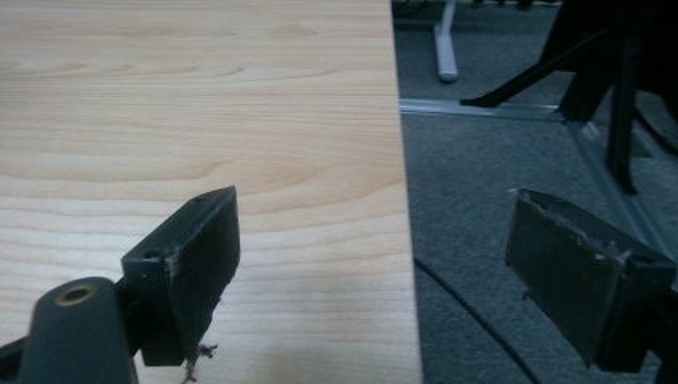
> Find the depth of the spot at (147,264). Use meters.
0.062 m
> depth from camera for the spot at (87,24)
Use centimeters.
30.1 cm
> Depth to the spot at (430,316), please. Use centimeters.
70.3 cm
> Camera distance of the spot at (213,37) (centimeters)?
28.2 cm
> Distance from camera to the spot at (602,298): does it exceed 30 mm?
Yes
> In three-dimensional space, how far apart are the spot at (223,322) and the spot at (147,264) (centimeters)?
7.0 cm
